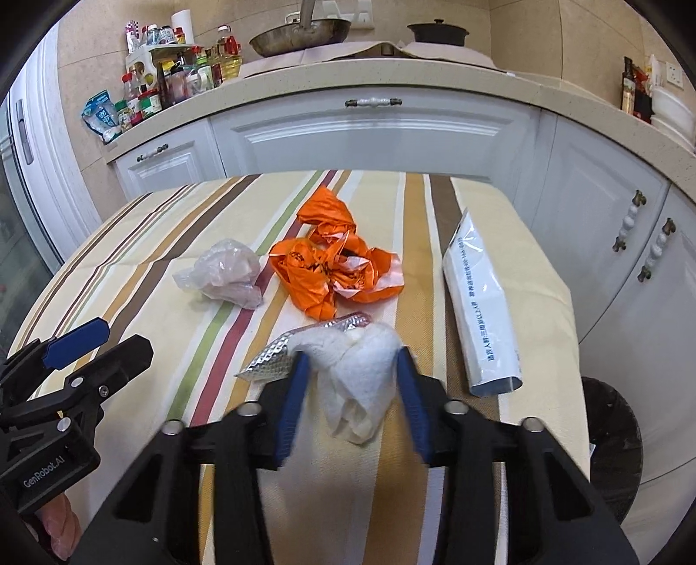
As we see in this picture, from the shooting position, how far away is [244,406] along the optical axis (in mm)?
76

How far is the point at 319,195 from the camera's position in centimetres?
20.1

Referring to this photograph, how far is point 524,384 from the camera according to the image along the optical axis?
12.0cm

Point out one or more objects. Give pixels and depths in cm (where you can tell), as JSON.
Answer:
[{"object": "clear plastic bag", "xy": [226, 273]}, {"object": "crumpled orange plastic bag", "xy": [330, 270], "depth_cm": 15.1}, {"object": "silver foil wrapper", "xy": [270, 360], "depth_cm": 12.0}, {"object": "crumpled white tissue", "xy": [365, 370], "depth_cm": 10.7}, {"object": "long white mailer pouch", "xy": [483, 304], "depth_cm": 13.9}]

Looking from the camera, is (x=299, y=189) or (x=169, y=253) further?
(x=299, y=189)

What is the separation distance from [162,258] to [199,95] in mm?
461

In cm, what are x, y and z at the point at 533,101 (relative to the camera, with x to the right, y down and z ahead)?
(41.1, -43.1, 37.5)

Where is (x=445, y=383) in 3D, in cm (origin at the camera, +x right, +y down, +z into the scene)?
(5.0, 4.8, 12.9)

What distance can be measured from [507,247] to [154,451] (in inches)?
10.33

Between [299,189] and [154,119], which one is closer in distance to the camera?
[299,189]

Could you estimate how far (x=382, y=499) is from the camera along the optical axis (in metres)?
0.092

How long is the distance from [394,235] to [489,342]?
0.429ft

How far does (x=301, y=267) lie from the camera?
0.154 m

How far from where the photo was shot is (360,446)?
111 mm

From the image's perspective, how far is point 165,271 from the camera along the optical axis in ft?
0.719

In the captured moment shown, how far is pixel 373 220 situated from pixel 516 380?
0.609 feet

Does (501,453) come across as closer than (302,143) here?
Yes

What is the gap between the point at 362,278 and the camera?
150mm
